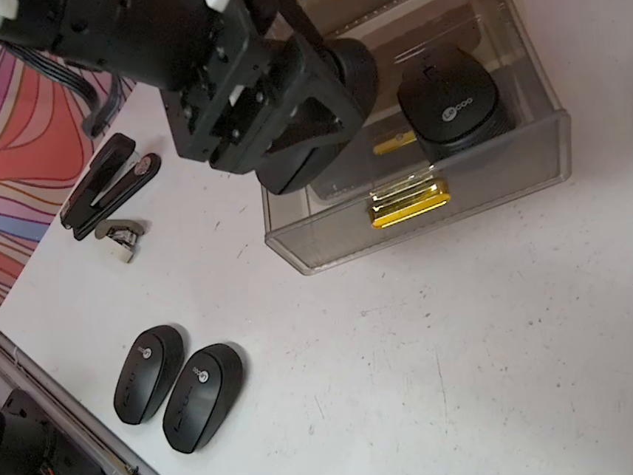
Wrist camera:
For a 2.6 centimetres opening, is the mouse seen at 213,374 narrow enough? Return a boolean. false
